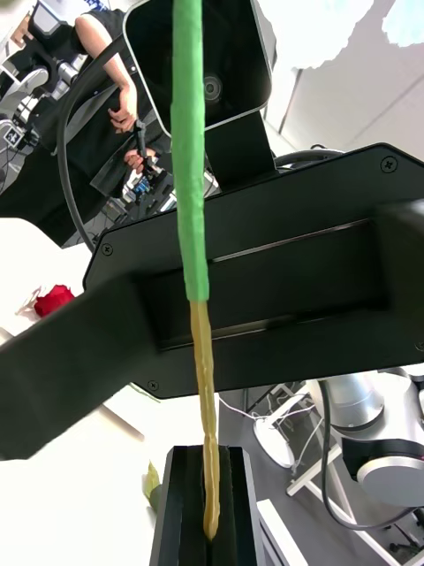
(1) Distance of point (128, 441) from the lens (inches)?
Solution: 22.1 in.
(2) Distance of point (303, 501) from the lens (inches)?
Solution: 98.8 in.
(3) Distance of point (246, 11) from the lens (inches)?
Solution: 4.0 in.
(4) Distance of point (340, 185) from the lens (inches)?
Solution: 3.9 in.
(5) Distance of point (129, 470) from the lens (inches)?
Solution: 20.3 in.
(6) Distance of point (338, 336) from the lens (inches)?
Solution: 4.2 in.
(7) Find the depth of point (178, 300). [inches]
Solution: 4.6 in.
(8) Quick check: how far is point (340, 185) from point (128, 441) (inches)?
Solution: 22.5 in.
